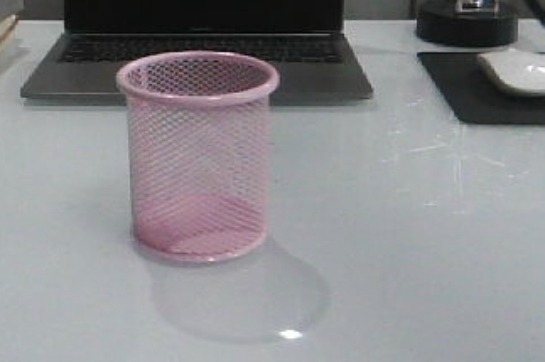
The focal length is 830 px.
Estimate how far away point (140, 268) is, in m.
0.467
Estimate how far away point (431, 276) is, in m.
0.454
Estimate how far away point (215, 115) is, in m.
0.428
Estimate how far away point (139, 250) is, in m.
0.476
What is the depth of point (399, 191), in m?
0.553
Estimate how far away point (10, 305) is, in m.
0.431
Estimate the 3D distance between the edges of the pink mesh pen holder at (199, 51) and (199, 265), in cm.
13.1
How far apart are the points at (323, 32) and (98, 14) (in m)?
0.241
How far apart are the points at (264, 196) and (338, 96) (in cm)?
25.3
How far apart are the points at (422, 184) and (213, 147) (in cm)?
19.2
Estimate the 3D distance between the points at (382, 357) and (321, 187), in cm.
19.0
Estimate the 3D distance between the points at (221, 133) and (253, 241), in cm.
7.4
